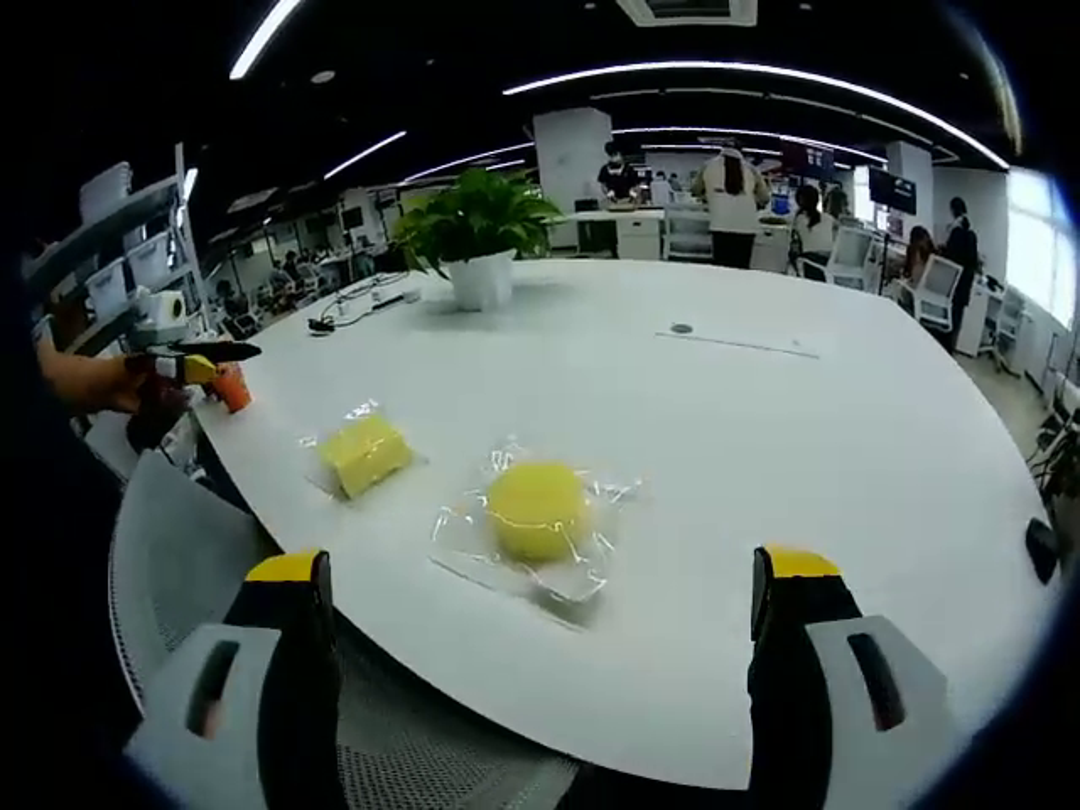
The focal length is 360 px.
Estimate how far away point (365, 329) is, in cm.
85.3
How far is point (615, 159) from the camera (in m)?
3.62
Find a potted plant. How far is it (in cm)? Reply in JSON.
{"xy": [485, 220], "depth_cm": 65.0}
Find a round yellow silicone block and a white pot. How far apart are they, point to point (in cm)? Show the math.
Round yellow silicone block: at (537, 507), depth ≈ 25.2 cm
White pot: at (481, 279), depth ≈ 74.6 cm
Difference in the image plane ≈ 36.8 cm
Depth difference = 74.6 - 25.2 = 49.4 cm
Distance = √(difference in the image plane² + depth difference²) = √(36.8² + 49.4²) = 61.6 cm
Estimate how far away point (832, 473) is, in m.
0.26
